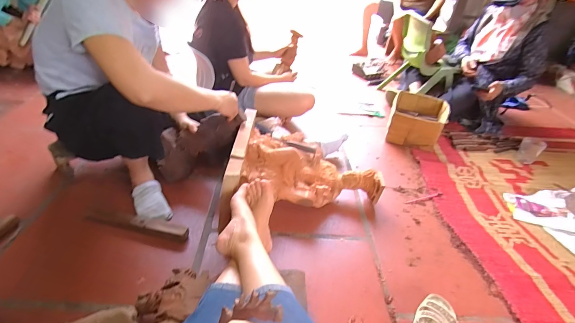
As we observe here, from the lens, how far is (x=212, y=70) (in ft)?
4.581

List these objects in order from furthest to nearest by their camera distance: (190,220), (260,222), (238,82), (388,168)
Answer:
1. (238,82)
2. (388,168)
3. (190,220)
4. (260,222)

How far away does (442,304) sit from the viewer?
0.781 meters

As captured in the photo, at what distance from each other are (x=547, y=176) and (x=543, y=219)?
13.18 inches

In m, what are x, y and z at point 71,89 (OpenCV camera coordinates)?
(-0.609, -0.203, 0.873)

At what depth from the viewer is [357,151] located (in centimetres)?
140.4

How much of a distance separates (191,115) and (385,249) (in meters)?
0.775

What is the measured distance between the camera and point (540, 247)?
998mm

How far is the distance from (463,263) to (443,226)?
0.486 ft

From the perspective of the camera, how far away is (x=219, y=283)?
63.6 centimetres

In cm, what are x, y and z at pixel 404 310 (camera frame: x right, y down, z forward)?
(30.0, 38.1, 79.0)

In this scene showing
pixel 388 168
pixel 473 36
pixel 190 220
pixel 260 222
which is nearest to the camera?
pixel 260 222

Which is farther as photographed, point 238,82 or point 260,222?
point 238,82

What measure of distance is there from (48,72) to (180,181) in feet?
1.625

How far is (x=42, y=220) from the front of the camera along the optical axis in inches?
36.06

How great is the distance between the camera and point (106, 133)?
2.587 ft

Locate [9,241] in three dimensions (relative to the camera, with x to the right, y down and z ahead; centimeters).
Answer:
(-76.1, 21.8, 84.6)

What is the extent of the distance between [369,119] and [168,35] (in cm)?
147.0

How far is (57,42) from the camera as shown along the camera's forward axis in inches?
30.11

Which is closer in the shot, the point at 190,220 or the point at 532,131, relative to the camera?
the point at 190,220

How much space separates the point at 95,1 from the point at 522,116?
2.233m

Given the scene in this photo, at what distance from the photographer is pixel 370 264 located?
90.1cm
